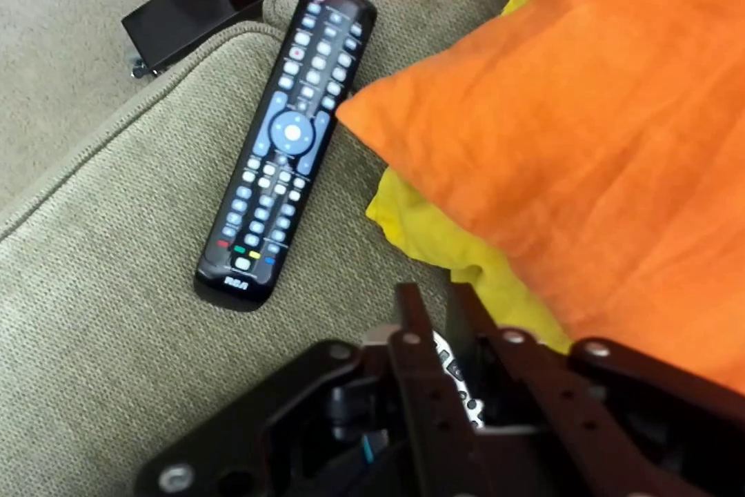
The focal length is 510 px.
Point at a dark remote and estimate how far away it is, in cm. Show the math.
Location: (331, 25)
Opposite edges: (247, 135), (320, 163)
Size in pixels = √((320 − 247)² + (163 − 135)²) = 78 px
Actual size ≈ 4.8 cm
Depth = focal length × actual size ÷ size in pixels = 510 × 4.8 ÷ 78 = 31.4 cm
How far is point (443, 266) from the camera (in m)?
0.30
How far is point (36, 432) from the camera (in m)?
0.32
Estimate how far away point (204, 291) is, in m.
0.32
